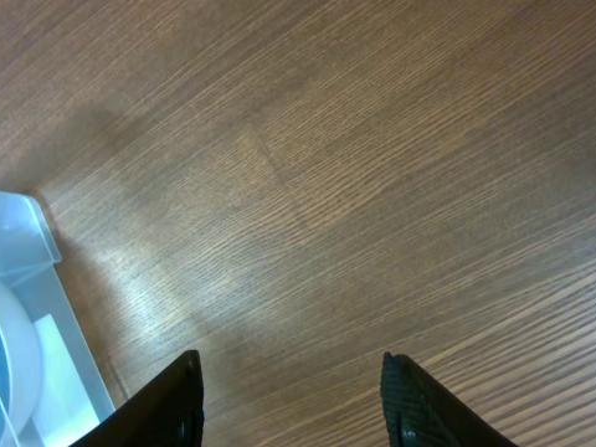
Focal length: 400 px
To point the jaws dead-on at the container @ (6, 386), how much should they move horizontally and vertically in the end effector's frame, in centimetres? 22.4 left, 16.6 down
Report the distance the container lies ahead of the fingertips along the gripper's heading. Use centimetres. 14.8
